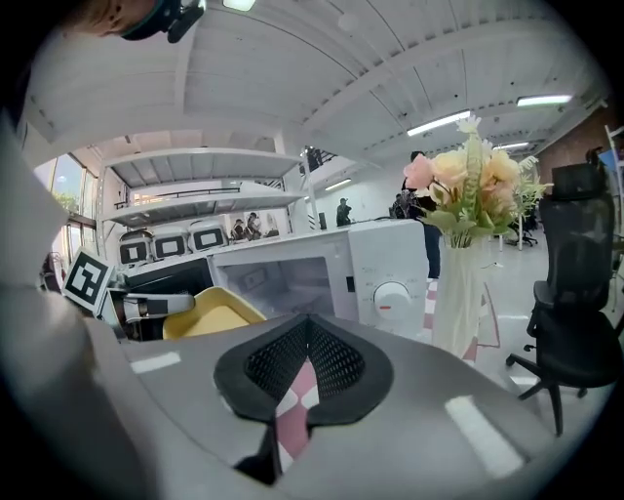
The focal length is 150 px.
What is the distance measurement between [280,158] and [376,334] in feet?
5.546

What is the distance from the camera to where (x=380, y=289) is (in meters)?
0.147

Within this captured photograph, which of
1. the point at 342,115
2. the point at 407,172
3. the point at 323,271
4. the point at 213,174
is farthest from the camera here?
the point at 342,115

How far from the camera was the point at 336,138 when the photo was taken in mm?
2721

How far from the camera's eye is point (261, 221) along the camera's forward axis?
422.6cm

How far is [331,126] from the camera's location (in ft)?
7.517

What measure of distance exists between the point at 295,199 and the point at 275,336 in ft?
5.630

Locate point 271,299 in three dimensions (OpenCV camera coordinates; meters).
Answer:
(-0.135, 0.186, 0.479)

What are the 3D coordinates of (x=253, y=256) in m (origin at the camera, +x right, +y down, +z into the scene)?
(-0.103, 0.021, 0.257)

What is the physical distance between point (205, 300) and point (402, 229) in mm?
293

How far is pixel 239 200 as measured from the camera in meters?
1.229

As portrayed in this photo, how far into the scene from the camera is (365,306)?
161 mm

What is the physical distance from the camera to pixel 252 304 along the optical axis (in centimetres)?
42.1

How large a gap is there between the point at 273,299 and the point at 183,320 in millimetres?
325

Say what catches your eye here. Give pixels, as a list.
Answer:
- white ceiling [292,60]

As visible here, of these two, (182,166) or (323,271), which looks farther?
(182,166)

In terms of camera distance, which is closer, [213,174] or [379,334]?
[379,334]

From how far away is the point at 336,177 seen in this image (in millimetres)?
4537
